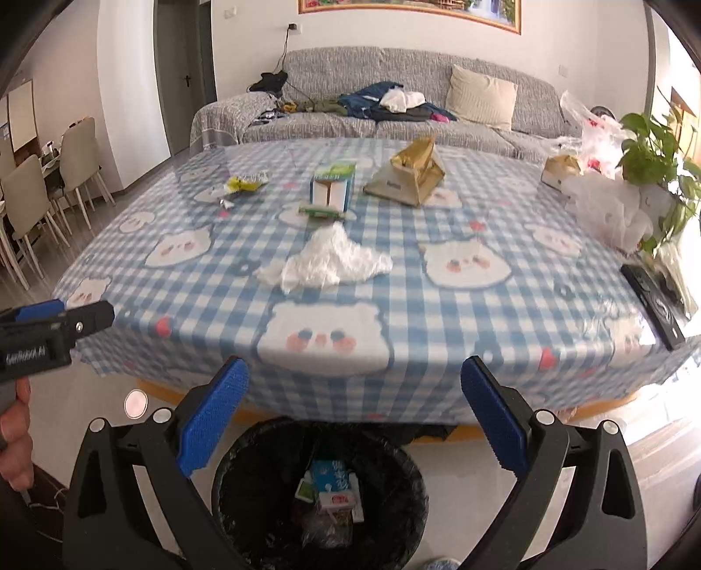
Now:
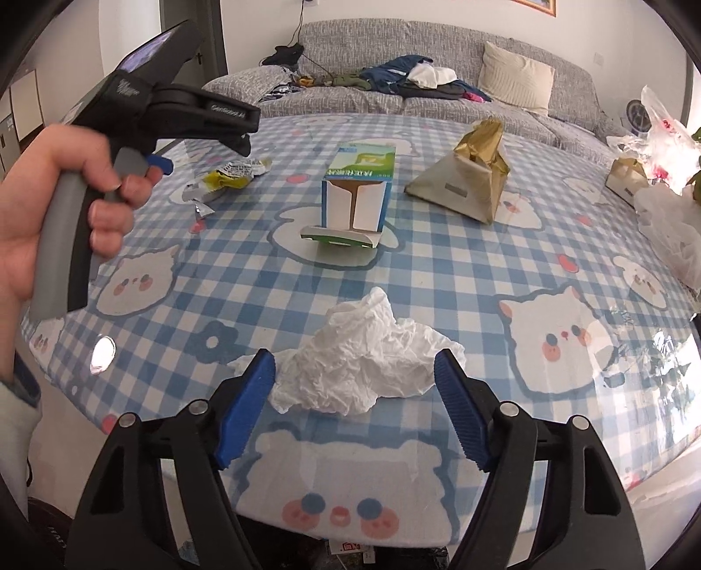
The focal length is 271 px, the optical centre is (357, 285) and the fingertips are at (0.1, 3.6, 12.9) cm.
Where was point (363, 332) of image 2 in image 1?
[330, 238]
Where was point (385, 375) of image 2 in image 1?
[343, 264]
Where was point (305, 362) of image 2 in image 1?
[300, 258]
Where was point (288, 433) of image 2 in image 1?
[291, 302]
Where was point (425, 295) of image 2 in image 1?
[370, 241]
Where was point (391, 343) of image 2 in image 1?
[346, 248]
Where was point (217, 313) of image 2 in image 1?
[247, 254]
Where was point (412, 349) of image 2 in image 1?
[359, 255]
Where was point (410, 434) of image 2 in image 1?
[360, 298]
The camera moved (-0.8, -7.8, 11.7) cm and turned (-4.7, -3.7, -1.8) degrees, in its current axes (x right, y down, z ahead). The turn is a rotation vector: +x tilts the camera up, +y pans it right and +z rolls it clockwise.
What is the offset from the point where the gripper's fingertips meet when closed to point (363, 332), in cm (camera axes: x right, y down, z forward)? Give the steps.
Match in image 1: (330, 238)
Lens distortion: small
Corrected for the turn = (330, 238) rotated by (4.7, 3.7, 1.8) degrees = (349, 214)
Disparity in y = 214 - 332 = -118 px
Pixels from centre = 214 - 285 = -71 px
Depth = (focal length * move down - pixels from centre * move ahead) / disparity = (271 * (-7.8) - (-71) * 11.7) / (-118) = (-2113.8 - (-830.7)) / (-118) = -1283.1 / (-118) = 10.9 cm
Right of the camera = (x - centre x) * depth / focal length = (363 - 357) * 10.9 / 271 = 0.2 cm
Down from the camera = (y - centre y) * depth / focal length = (332 - 285) * 10.9 / 271 = 1.9 cm
Offset = (right, down, depth) - fingertips = (0.2, 1.9, 10.9) - (0.1, 3.6, 12.9) = (0.1, -1.7, -2.0) cm
Between the fingers? no
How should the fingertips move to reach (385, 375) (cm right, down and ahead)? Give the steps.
Match in image 1: (343, 264)
Lens distortion: small
Corrected for the turn = (343, 264) rotated by (4.7, 3.7, 1.8) degrees = (361, 241)
Disparity in y = 241 - 375 = -134 px
Pixels from centre = 241 - 285 = -44 px
Depth = (focal length * move down - pixels from centre * move ahead) / disparity = (271 * (-7.8) - (-44) * 11.7) / (-134) = (-2113.8 - (-514.8)) / (-134) = -1599 / (-134) = 11.9 cm
Right of the camera: about 1.3 cm
Down from the camera: about 4.1 cm
Offset = (right, down, depth) - fingertips = (1.3, 4.1, 11.9) - (0.1, 3.6, 12.9) = (1.2, 0.5, -1.0) cm
Between the fingers? yes
